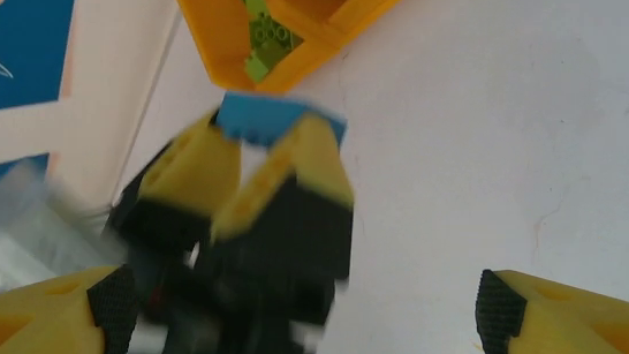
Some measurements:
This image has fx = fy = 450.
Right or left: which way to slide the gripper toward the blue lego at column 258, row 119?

left

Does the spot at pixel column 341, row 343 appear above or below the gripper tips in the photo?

below

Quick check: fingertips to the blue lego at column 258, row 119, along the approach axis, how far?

about 12.4 cm

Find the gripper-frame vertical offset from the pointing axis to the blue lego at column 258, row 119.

down: 2.0 cm

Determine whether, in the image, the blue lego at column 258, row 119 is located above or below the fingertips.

above

